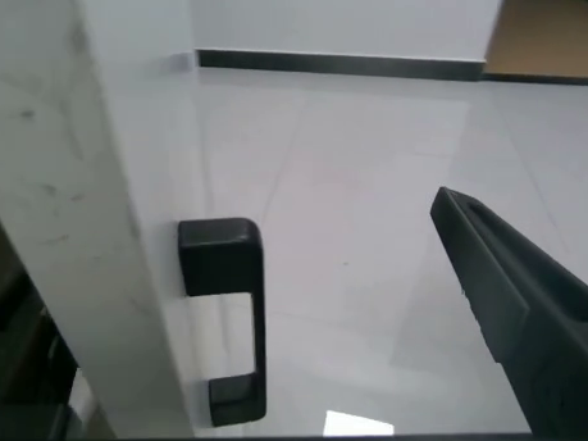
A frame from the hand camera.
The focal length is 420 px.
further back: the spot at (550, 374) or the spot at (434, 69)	spot at (434, 69)
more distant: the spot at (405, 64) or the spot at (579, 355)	spot at (405, 64)
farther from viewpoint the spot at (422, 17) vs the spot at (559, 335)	spot at (422, 17)
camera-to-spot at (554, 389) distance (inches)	3.2
